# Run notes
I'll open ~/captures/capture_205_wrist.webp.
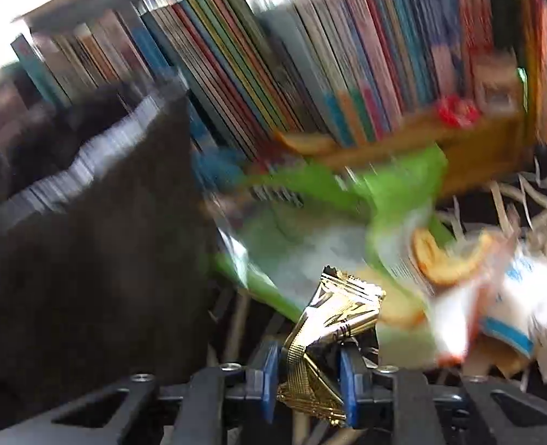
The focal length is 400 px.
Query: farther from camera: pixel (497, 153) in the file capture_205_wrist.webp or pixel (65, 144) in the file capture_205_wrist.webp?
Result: pixel (497, 153) in the file capture_205_wrist.webp
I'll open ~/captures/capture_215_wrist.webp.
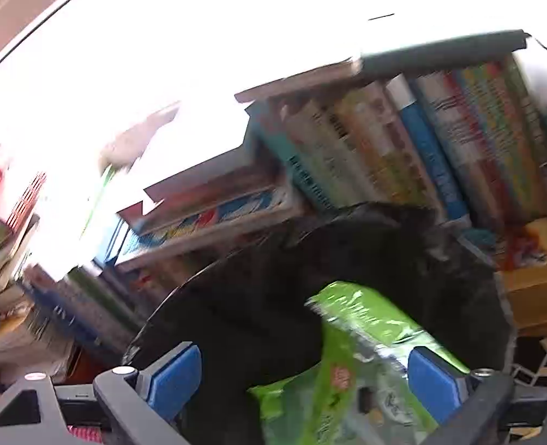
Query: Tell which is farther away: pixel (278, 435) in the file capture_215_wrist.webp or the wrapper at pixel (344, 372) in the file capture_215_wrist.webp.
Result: pixel (278, 435) in the file capture_215_wrist.webp
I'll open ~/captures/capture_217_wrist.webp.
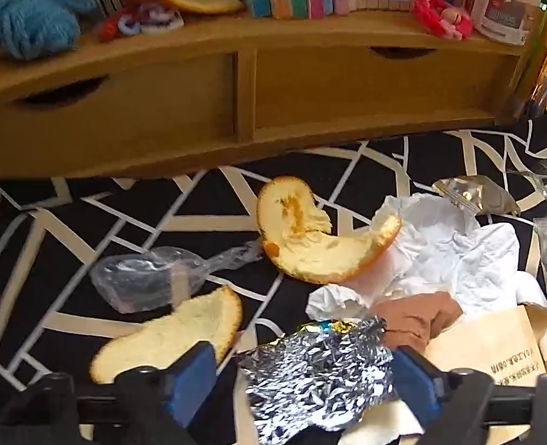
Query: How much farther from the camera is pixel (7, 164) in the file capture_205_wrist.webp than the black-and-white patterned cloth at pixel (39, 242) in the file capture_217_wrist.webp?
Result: 3 in
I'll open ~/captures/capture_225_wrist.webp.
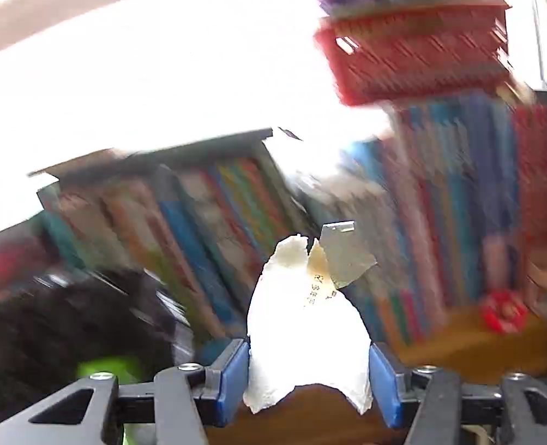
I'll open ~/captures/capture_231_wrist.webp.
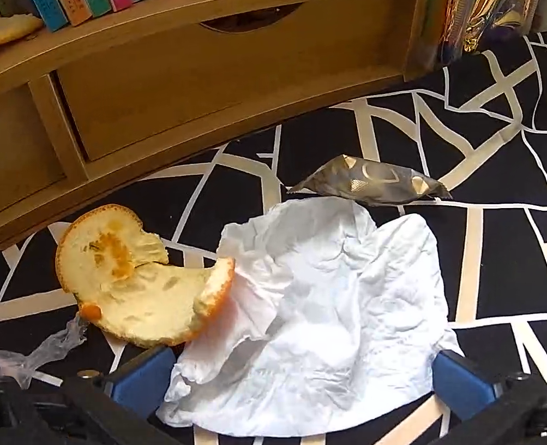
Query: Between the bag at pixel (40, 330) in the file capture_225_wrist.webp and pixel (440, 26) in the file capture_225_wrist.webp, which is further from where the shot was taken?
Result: pixel (440, 26) in the file capture_225_wrist.webp
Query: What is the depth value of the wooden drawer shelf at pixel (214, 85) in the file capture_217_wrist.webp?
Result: 10 in
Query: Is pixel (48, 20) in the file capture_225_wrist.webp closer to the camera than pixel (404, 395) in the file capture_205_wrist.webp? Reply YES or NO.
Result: NO
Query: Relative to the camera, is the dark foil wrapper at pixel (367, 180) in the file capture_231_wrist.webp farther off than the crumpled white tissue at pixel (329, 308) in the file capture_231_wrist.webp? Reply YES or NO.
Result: YES
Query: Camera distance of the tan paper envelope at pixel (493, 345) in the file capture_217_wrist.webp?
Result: 7 in
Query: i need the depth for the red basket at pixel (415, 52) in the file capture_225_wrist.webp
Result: 13 in
